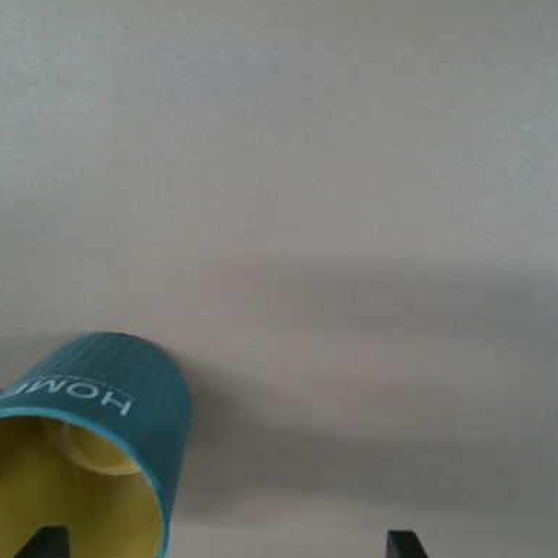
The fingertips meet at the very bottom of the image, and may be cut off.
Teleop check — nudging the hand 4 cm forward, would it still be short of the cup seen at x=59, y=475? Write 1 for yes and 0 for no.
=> 1
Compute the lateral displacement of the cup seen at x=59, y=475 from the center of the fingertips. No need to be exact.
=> Roughly 9 cm to the left.
